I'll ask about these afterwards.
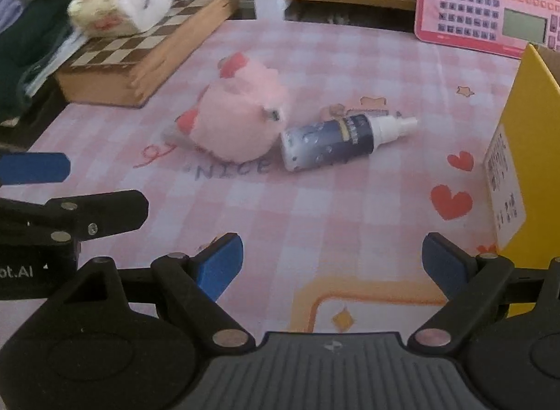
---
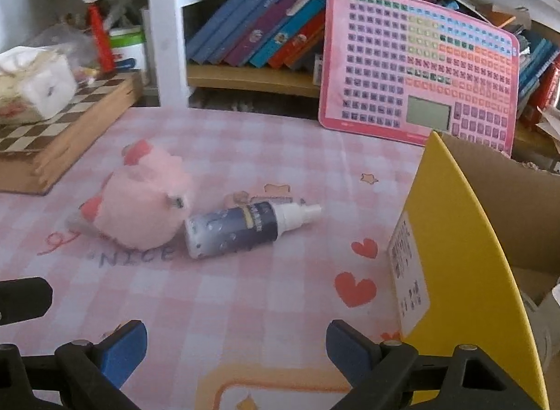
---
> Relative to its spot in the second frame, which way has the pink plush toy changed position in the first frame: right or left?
Right.
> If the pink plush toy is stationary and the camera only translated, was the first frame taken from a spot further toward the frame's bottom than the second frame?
Yes.
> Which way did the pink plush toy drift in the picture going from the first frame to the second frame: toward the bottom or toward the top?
Toward the bottom.
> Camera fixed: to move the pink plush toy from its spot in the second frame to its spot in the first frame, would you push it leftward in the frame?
No.
